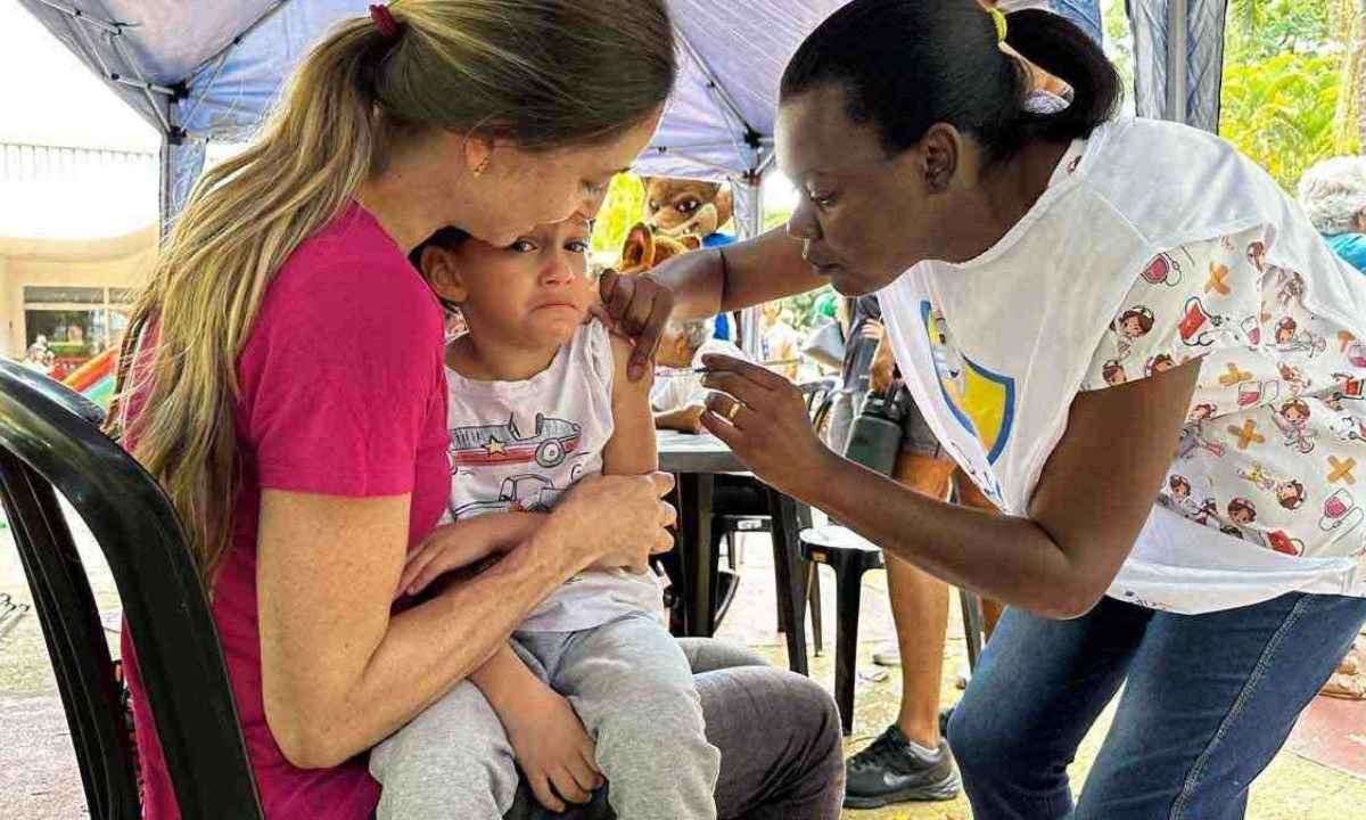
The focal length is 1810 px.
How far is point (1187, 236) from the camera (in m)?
2.307
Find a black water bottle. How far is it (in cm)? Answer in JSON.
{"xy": [879, 429], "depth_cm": 400.2}
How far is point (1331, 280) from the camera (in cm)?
242.0
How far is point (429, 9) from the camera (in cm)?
217.2
